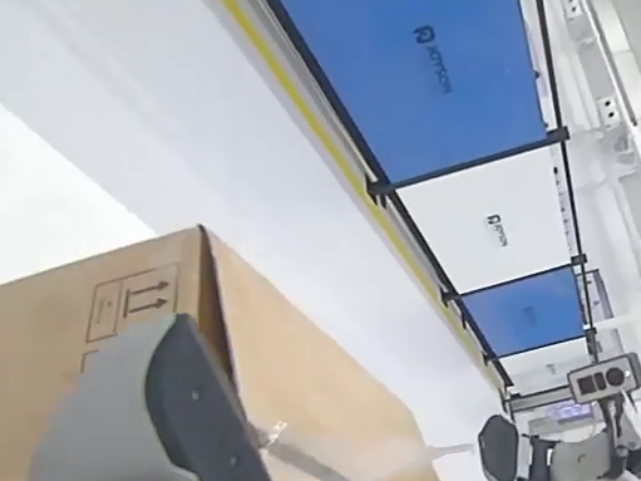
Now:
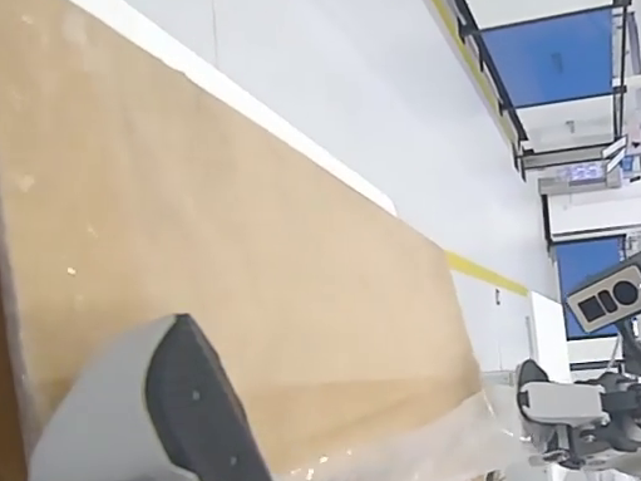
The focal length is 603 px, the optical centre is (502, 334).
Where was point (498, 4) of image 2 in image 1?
[473, 273]
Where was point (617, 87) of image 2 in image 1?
[588, 330]
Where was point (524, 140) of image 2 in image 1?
[510, 385]
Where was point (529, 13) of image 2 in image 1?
[501, 277]
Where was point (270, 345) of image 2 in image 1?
[302, 408]
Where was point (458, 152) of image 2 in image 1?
[451, 399]
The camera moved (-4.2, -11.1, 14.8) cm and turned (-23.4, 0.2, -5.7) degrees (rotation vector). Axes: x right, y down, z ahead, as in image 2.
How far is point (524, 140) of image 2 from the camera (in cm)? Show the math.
In image 1: (510, 385)
Lens distortion: small
With the camera's turn undone = (510, 385) rotated by (23.4, -0.2, 5.7) degrees = (516, 132)
Disparity in x = 516 - 524 = -8 px, too small to triangulate
Estimated depth: about 619.3 cm
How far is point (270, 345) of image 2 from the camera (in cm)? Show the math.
In image 1: (302, 408)
Lens distortion: small
With the camera's turn undone = (302, 408) rotated by (23.4, -0.2, 5.7) degrees = (297, 135)
Disparity in y = 135 - 345 = -210 px
Pixels from centre = 135 - 334 = -199 px
Depth = (focal length * move down - pixels from centre * move ahead) / disparity = (603 * (-11.1) - (-199) * 14.8) / (-210) = (-6693.3 - (-2945.2)) / (-210) = -3748.1 / (-210) = 17.8 cm
